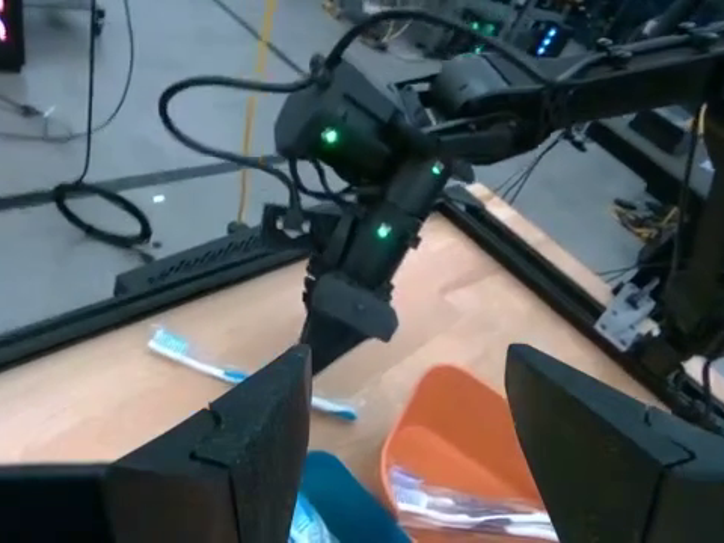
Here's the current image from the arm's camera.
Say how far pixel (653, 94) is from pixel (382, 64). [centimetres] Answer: 410.7 centimetres.
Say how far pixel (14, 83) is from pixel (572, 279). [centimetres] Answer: 231.1 centimetres.
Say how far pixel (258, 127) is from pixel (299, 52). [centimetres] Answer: 138.5 centimetres.
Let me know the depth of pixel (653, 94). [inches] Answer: 13.9 inches.
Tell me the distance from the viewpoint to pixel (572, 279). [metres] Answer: 0.732 metres.
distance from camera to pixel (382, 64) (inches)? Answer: 162.5 inches.
